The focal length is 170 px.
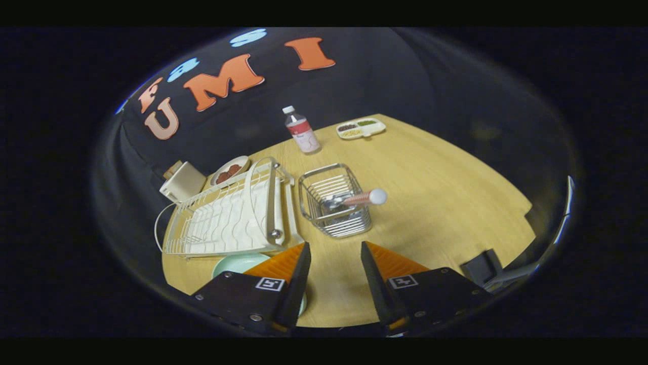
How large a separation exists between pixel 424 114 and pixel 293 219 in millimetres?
817

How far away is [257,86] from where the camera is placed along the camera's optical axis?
480 mm

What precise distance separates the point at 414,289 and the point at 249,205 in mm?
190

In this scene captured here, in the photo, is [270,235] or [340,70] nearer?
[270,235]

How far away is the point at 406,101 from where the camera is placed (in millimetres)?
599

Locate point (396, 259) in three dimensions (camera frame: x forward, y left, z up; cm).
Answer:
(10.7, -5.1, -6.1)

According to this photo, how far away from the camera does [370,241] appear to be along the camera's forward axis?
24.0cm

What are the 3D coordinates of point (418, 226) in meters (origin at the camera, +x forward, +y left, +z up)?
(0.230, -0.144, -0.068)

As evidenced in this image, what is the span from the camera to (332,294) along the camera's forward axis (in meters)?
0.190

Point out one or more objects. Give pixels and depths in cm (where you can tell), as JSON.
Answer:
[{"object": "spoon", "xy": [360, 197]}, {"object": "bottle", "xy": [302, 130], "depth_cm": 41.5}, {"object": "bowl", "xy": [230, 170], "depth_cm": 56.7}, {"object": "pale green plate", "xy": [238, 263], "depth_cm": 25.2}, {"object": "white box", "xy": [183, 181]}, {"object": "white dish rack", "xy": [228, 215], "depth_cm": 37.1}]

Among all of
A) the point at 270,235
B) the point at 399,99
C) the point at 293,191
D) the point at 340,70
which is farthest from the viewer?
the point at 399,99

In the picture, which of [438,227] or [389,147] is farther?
[389,147]

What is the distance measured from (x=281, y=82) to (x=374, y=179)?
1.797 ft

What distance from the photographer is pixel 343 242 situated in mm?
250

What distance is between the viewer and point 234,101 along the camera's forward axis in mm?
500

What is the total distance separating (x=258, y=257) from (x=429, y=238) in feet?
0.924

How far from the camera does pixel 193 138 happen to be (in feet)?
1.828

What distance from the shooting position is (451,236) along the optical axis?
0.194 metres
